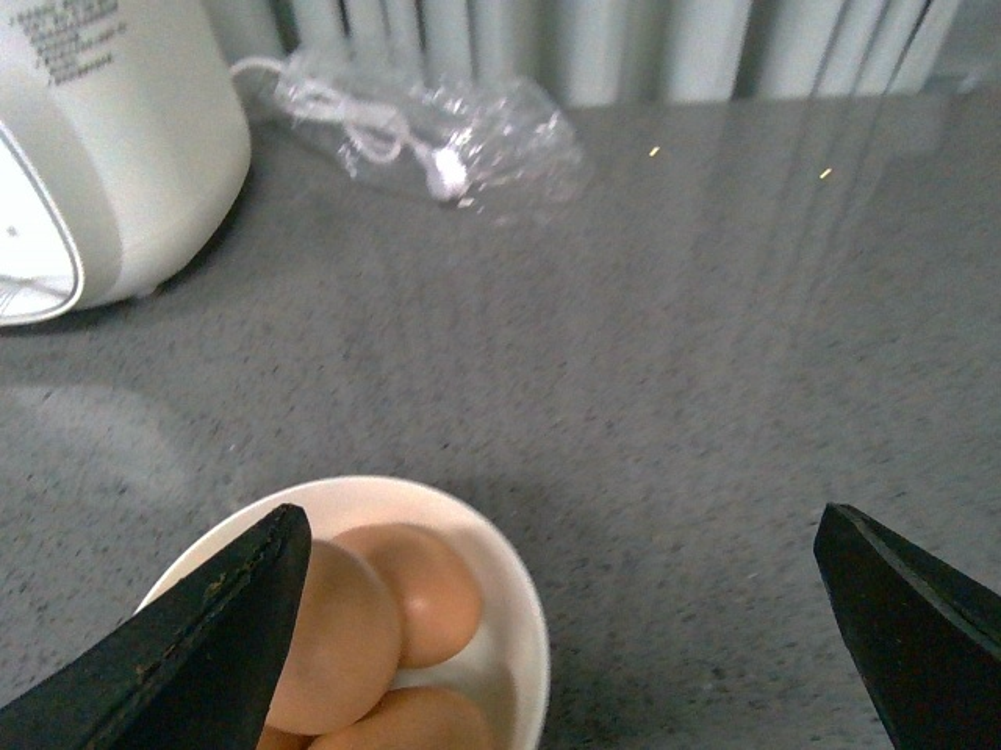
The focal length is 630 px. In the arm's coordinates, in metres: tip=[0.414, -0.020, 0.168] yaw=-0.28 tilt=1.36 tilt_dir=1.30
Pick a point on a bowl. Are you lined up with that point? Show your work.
Bowl: at (502, 671)
Where the gripper would land if it went straight down: (552, 709)
Gap right in the picture ~ -0.014 m
Gap up in the picture ~ 0.019 m
Picture right, in the arm's axes = (cos(yaw), sin(yaw)) = (cos(-0.28), sin(-0.28)) = (0.961, -0.276)
Picture up, in the arm's axes = (-sin(yaw), cos(yaw)) = (0.276, 0.961)
Move = gap right * picture right + gap up * picture up = -0.014 * (0.961, -0.276) + 0.019 * (0.276, 0.961) = (-0.008, 0.022) m
New position = tip + move = (0.414, -0.020) + (-0.008, 0.022) = (0.406, 0.002) m
Distance to move = sqrt((-0.008)**2 + 0.022**2) = 0.023 m
Lined up (within 0.02 m)? 0.023 >= 0.02, so no
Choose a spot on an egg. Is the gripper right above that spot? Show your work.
Egg: at (432, 585)
Where the gripper would land if it went straight down: (552, 709)
Gap right in the picture ~ -0.034 m
Gap up in the picture ~ 0.038 m
Picture right, in the arm's axes = (cos(yaw), sin(yaw)) = (cos(-0.28), sin(-0.28)) = (0.961, -0.276)
Picture up, in the arm's axes = (-sin(yaw), cos(yaw)) = (0.276, 0.961)
Move = gap right * picture right + gap up * picture up = -0.034 * (0.961, -0.276) + 0.038 * (0.276, 0.961) = (-0.022, 0.046) m
New position = tip + move = (0.414, -0.020) + (-0.022, 0.046) = (0.392, 0.026) m
Distance to move = sqrt((-0.022)**2 + 0.046**2) = 0.051 m
Lined up (within 0.02 m)? 0.051 >= 0.02, so no
